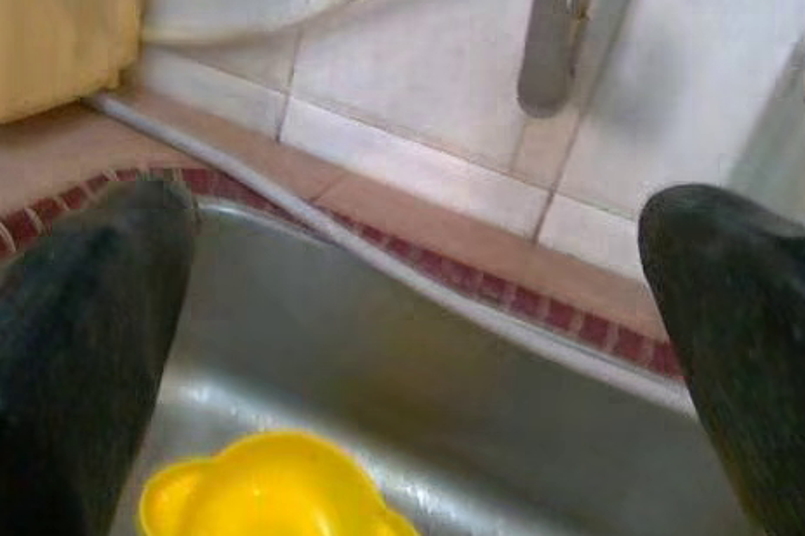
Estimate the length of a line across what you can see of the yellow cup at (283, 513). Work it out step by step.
True span ≈ 13.1 cm
Opposite edges: (138, 512), (400, 514)
Apparent span = √((400 − 138)² + (514 − 512)²) = 262 px
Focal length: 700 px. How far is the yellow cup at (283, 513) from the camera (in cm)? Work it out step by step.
Depth = focal length × true span / apparent span = 700 × 13.1 / 262 = 35.0 cm
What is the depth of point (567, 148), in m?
0.427
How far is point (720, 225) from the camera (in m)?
0.082
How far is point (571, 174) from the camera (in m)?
0.431
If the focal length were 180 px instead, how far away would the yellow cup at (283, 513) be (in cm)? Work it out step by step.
Depth = focal length × true span / apparent span = 180 × 13.1 / 262 = 9.0 cm
